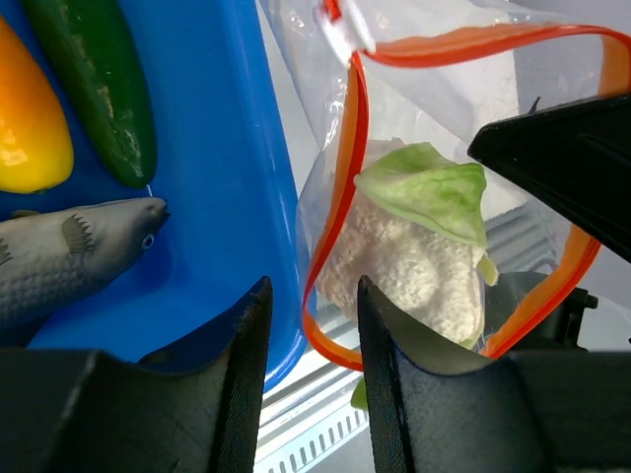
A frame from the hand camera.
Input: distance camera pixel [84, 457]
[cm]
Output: roughly 3.6 cm
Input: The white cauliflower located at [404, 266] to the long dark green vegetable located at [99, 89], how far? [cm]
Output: roughly 19.2 cm
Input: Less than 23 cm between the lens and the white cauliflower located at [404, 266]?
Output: yes
